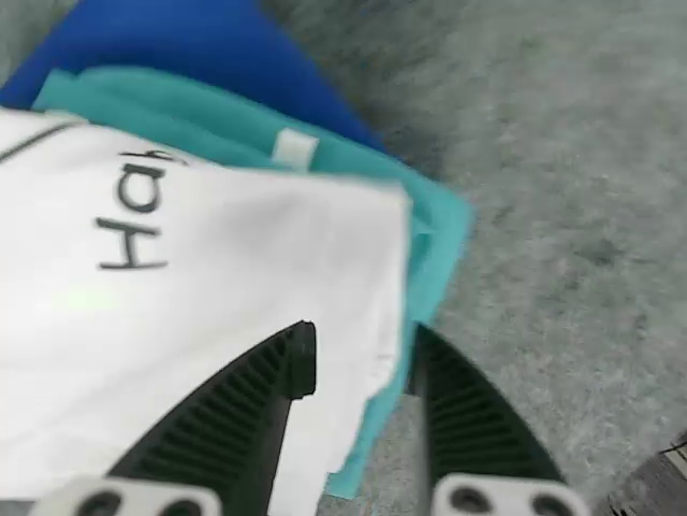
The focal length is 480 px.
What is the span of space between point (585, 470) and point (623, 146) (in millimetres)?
160

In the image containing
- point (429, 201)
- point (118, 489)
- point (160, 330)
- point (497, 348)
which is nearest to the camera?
point (118, 489)

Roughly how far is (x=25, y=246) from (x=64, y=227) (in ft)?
0.044

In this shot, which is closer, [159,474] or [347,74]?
[159,474]

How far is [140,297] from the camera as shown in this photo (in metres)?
0.144

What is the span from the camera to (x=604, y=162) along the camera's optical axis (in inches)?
8.74

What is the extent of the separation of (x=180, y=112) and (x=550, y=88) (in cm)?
15.6

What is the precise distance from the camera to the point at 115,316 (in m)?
0.145

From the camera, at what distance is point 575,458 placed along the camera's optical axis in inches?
9.65

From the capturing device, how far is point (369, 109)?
214 millimetres

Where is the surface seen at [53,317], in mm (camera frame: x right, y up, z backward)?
(-89, -18, -144)

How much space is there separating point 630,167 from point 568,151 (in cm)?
3.0

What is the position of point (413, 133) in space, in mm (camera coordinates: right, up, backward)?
(27, 56, -216)

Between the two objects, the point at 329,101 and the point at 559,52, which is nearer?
the point at 329,101

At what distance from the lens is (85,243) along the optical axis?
0.139m

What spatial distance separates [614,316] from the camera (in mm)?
234

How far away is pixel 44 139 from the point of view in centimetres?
13.8

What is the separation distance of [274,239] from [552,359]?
16.3cm

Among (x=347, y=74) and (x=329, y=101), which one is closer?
(x=329, y=101)

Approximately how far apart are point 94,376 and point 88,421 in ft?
0.058

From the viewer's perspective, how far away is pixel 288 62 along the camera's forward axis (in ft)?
0.610

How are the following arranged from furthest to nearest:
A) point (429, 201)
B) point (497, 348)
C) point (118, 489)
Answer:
point (497, 348) → point (429, 201) → point (118, 489)

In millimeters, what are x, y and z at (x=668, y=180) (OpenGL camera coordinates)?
(145, 36, -224)
